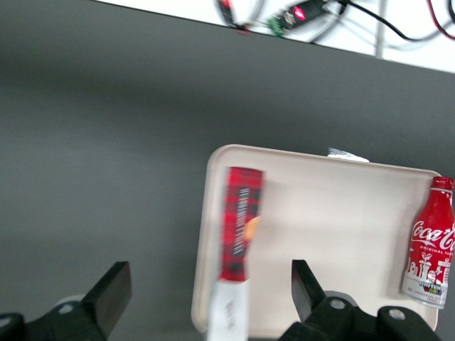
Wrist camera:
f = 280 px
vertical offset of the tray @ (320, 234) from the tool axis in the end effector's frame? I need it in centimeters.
Down by 7.8 centimeters.
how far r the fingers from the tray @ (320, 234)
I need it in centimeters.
Approximately 29.1 centimeters.
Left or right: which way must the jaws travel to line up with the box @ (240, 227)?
Right.
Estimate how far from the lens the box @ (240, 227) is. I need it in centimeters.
Approximately 28.7 centimeters.
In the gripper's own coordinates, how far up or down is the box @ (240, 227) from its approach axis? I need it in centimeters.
Down by 2.4 centimeters.
